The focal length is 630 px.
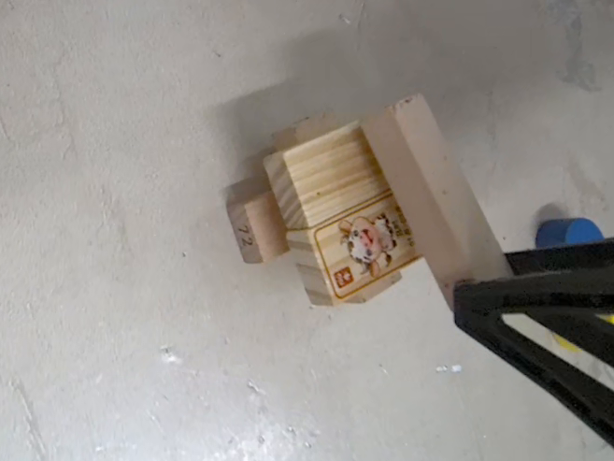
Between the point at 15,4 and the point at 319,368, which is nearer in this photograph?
the point at 15,4

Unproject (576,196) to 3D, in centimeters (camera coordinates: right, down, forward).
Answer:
(13.7, -2.1, 43.2)

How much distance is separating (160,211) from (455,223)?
11.1 cm

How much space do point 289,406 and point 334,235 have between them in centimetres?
8.1

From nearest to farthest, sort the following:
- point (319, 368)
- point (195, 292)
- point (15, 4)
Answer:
point (15, 4) < point (195, 292) < point (319, 368)

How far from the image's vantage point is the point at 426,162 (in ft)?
0.879

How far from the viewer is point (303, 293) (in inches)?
12.34

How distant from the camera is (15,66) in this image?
9.20 inches

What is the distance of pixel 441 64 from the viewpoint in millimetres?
380

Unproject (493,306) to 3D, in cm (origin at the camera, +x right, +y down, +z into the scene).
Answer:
(5.7, 2.2, 25.7)

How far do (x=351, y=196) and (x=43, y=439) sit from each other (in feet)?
0.495

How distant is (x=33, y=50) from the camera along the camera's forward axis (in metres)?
0.239

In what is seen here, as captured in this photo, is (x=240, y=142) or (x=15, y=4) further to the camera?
(x=240, y=142)

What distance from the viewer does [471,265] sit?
26.8 cm

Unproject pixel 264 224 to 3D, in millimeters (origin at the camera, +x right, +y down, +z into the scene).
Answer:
(-20, -2, 284)

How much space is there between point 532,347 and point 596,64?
25.7 centimetres

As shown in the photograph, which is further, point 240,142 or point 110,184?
point 240,142

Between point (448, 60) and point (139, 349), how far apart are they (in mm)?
228

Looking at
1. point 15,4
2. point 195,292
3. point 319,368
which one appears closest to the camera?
point 15,4

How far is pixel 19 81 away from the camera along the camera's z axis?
0.770 ft

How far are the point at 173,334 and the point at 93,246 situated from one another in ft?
0.161

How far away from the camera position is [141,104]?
0.269 m

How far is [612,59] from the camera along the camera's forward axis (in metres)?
0.466
